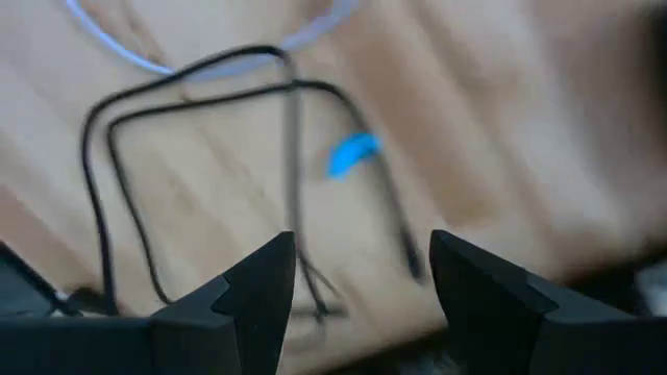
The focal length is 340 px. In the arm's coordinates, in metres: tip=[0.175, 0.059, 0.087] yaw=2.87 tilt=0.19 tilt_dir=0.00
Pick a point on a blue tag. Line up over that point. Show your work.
Blue tag: pixel (353, 153)
Spot straight below the gripper: (383, 150)
Error right in the picture: about -0.017 m
Error up in the picture: about -0.002 m
Picture right, in the arm's axes = (cos(yaw), sin(yaw)) = (cos(2.87), sin(2.87)) = (-0.963, 0.268)
Picture up, in the arm's axes = (-sin(yaw), cos(yaw)) = (-0.268, -0.963)
Move = error right * picture right + error up * picture up = -0.017 * (-0.963, 0.268) + (-0.002) * (-0.268, -0.963) = (0.017, -0.003) m
New position = tip + move = (0.175, 0.059) + (0.017, -0.003) = (0.192, 0.056) m
Length of the move = sqrt(0.017^2 + (-0.003)^2) = 0.017 m
Lined up before the move (within 0.02 m)? 0.017 < 0.02, so yes
